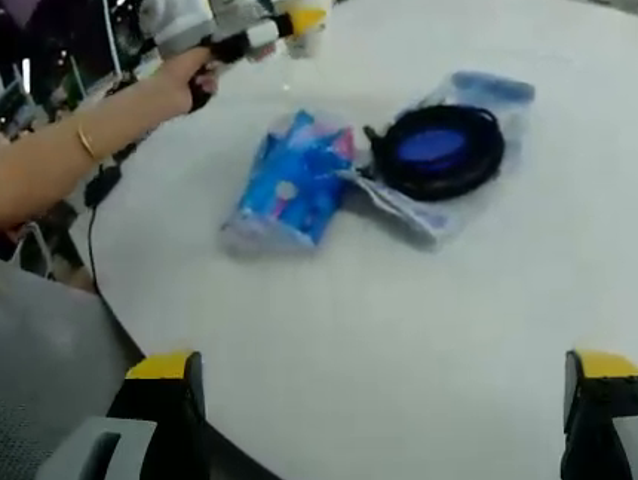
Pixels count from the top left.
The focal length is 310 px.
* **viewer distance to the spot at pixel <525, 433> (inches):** 4.5
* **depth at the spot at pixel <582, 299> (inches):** 5.5
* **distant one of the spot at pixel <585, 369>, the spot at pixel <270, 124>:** spot at pixel <270, 124>
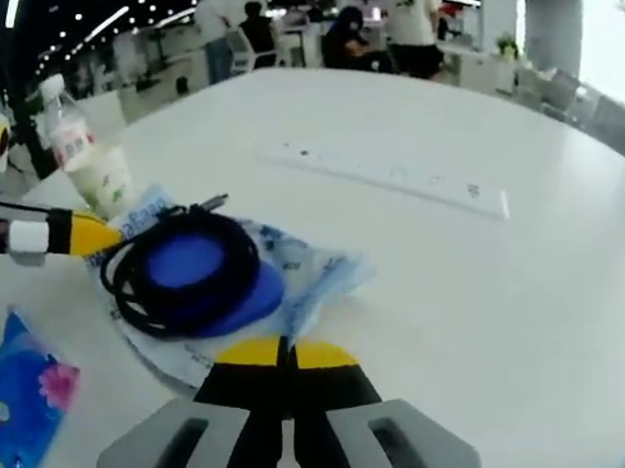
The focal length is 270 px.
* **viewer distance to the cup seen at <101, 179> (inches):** 7.5
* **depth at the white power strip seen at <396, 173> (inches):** 10.7
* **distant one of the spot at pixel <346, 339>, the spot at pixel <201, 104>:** spot at pixel <201, 104>
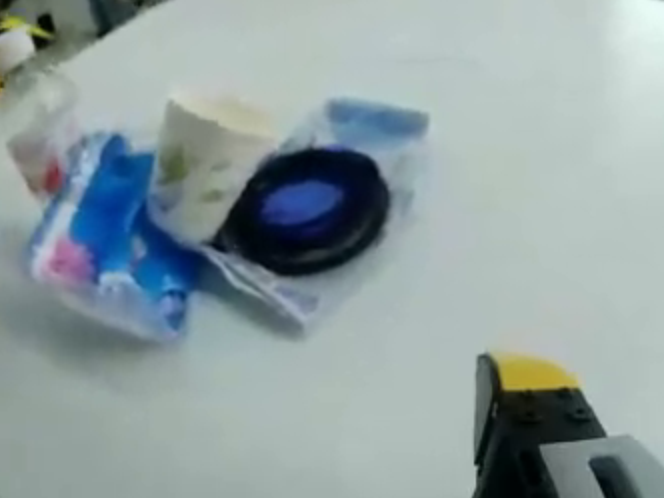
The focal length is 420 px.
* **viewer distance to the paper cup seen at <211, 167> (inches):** 8.9
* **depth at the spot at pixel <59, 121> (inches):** 8.7
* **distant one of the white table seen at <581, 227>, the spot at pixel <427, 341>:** white table seen at <581, 227>
